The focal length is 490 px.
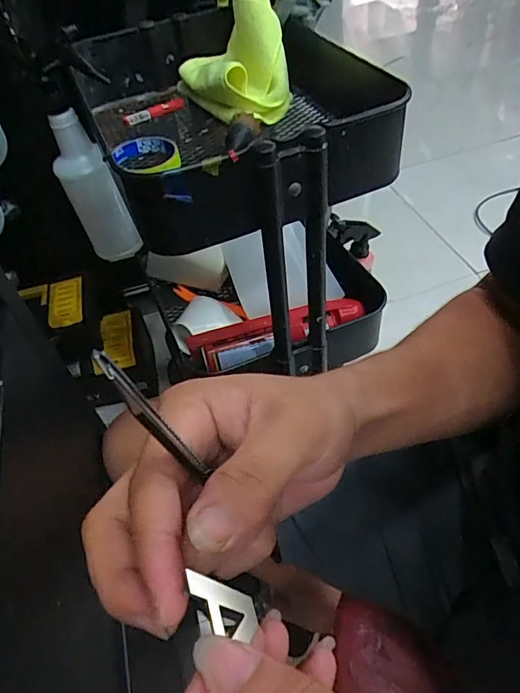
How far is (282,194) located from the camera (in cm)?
47.2

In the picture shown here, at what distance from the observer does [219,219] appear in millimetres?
471

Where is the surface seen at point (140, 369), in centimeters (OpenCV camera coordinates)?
(-28.6, 5.6, 118.3)

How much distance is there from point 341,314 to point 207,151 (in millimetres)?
285

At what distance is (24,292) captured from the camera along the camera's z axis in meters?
1.114

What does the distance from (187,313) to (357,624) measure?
0.475 metres

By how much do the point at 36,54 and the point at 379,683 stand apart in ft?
2.745

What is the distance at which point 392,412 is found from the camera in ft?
0.906

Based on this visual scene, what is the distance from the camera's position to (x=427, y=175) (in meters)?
1.642

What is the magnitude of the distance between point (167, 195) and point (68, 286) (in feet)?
2.515

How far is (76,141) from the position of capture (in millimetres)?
671

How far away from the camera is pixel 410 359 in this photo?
1.028 ft

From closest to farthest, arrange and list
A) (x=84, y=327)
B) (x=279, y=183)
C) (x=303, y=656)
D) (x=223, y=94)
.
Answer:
(x=303, y=656) → (x=279, y=183) → (x=223, y=94) → (x=84, y=327)

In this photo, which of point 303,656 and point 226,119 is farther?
point 226,119

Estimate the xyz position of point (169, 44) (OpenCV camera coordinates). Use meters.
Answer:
(-0.130, -0.434, 0.712)

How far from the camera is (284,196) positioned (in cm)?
47.3

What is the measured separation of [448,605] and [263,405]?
0.318 meters

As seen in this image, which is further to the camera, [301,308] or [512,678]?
[301,308]

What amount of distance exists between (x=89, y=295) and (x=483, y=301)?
102.7cm

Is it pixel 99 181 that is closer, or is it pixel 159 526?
pixel 159 526

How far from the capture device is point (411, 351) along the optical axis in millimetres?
319

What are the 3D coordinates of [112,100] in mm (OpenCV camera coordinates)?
(-219, -367, 737)

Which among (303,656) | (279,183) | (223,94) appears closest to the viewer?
(303,656)
